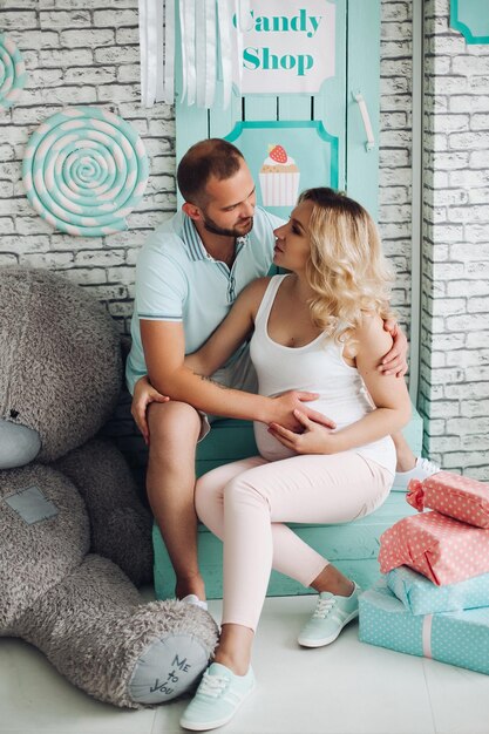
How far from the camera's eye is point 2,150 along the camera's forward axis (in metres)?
3.00

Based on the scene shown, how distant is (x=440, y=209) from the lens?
9.71 feet

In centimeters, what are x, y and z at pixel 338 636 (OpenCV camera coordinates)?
(23, 67, 245)

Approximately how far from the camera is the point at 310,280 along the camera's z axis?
245 centimetres

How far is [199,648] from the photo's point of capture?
84.4 inches

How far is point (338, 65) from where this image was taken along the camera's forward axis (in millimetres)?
2955

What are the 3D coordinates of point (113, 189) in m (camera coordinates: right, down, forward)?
(-0.40, -0.55, 3.02)

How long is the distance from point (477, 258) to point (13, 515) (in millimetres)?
1566

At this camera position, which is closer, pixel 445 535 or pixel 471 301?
pixel 445 535

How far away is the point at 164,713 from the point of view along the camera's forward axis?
2.15 m

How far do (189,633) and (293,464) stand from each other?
504 mm

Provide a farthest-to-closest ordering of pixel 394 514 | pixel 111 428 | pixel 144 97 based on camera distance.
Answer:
pixel 111 428
pixel 394 514
pixel 144 97

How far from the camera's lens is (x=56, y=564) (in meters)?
2.51

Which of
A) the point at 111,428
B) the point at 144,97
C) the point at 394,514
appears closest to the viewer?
the point at 144,97

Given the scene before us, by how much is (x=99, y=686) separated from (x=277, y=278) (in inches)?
45.2

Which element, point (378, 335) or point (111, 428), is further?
point (111, 428)

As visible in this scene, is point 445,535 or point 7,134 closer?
point 445,535

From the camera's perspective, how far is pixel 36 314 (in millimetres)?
2812

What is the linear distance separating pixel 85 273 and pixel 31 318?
1.20ft

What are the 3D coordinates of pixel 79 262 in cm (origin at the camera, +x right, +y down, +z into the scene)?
(-52, -33, 310)

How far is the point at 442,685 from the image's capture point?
223 centimetres

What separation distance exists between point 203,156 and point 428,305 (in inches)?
37.3

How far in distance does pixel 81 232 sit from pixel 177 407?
0.81m
